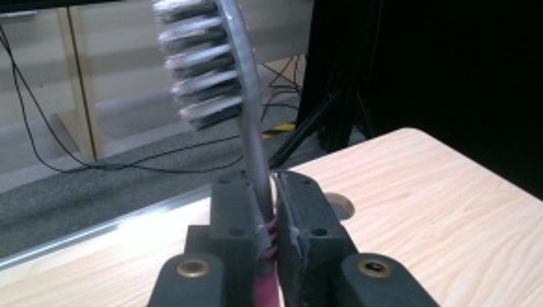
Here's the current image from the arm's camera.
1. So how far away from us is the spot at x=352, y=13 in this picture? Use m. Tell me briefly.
The estimated depth of the spot at x=352, y=13 from the camera is 1.466 metres.
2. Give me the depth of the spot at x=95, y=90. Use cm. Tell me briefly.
In this image, the depth of the spot at x=95, y=90 is roughly 140.4 centimetres.
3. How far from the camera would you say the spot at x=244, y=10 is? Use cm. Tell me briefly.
Measured from the camera, the spot at x=244, y=10 is 165.7 centimetres away.
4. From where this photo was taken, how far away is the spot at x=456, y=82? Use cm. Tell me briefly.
The camera is separated from the spot at x=456, y=82 by 126.9 centimetres.
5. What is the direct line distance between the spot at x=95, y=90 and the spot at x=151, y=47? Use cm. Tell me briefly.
Straight-line distance, the spot at x=95, y=90 to the spot at x=151, y=47: 25.6 centimetres.
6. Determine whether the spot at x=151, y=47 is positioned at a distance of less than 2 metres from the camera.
Yep
